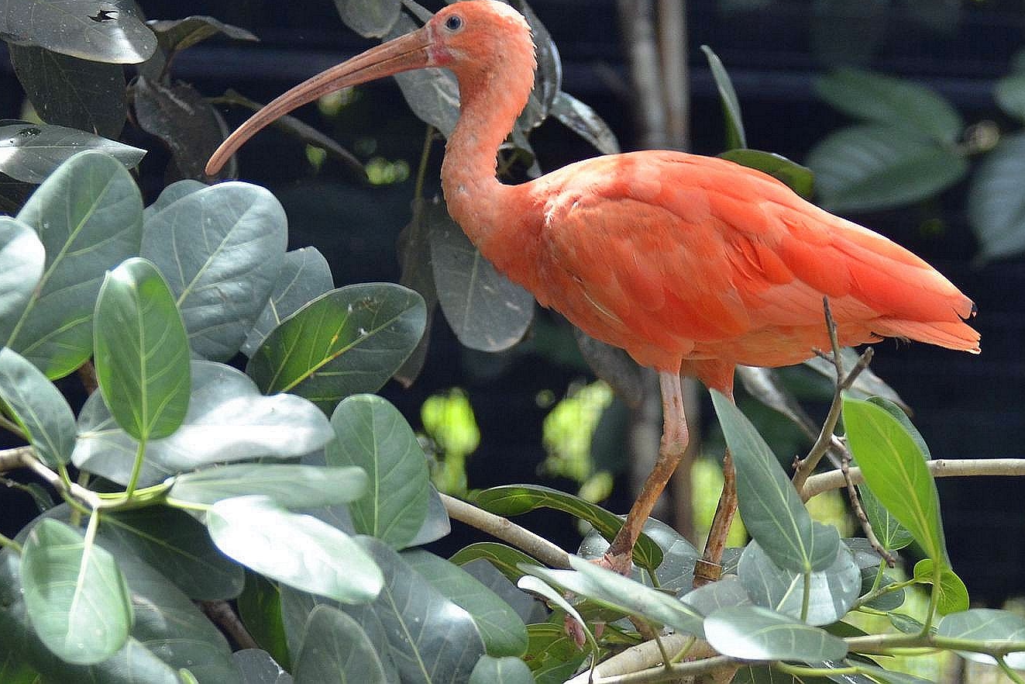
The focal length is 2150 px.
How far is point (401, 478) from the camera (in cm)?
119.9
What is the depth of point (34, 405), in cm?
109.7
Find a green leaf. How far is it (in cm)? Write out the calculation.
Position in the image: (203, 428)
Edges: (73, 450), (324, 416)
Span in the image = sqrt((324 - 73)**2 + (450 - 416)**2) = 253 px
True span ~ 13.2 cm
Depth = focal length * true span / span in the image = 2150 * 13.2 / 253 = 112.2 cm
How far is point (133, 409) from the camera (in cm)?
109.3
